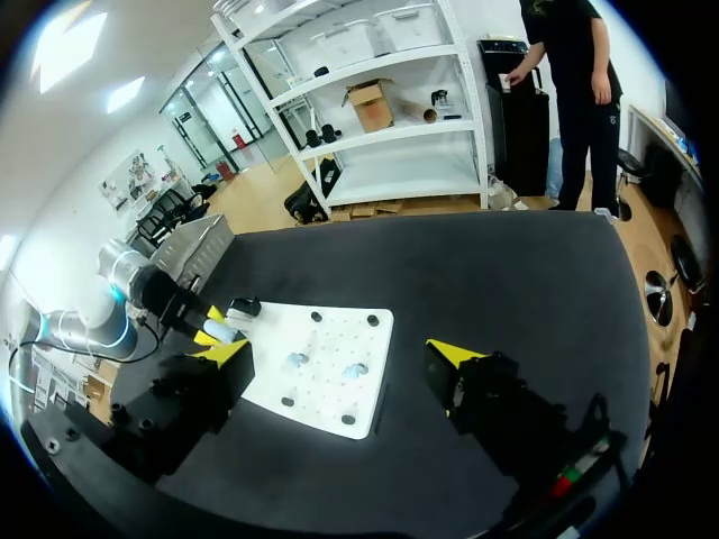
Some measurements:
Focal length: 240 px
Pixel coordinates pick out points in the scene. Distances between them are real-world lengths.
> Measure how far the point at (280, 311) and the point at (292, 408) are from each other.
0.153 metres
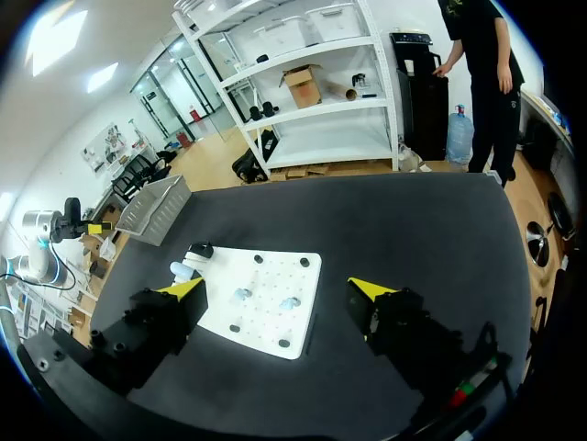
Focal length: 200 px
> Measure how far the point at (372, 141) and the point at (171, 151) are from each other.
4.567 metres
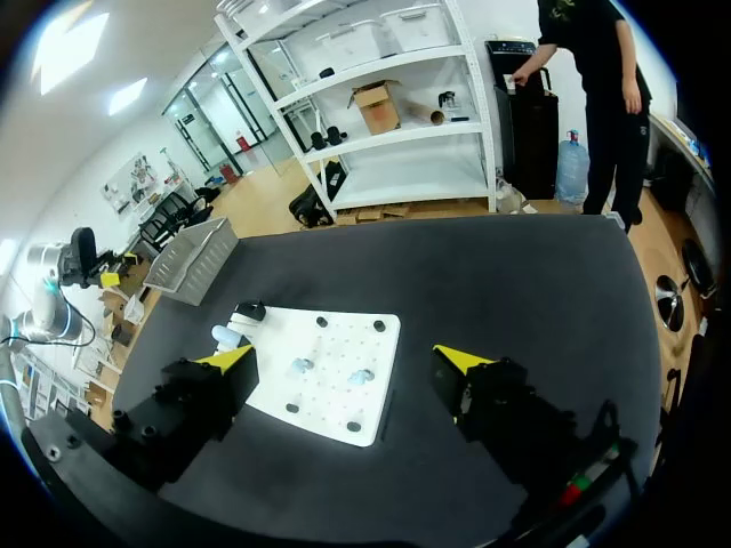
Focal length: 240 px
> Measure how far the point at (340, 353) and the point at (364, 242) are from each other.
0.194 metres
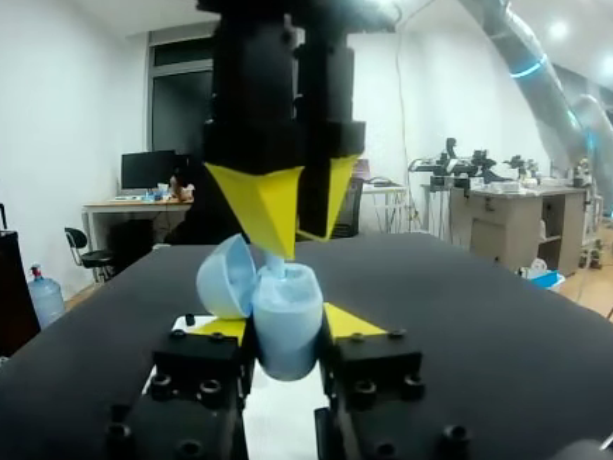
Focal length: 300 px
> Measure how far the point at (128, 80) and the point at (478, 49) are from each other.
3.929 metres
